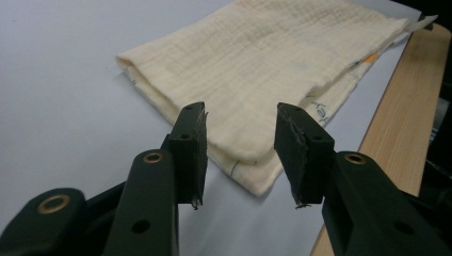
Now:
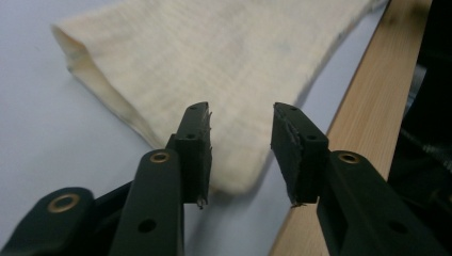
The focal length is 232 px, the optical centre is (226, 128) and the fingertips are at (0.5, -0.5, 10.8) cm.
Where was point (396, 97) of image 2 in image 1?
[420, 125]
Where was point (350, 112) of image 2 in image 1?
[377, 135]
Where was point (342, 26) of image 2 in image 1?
[360, 54]
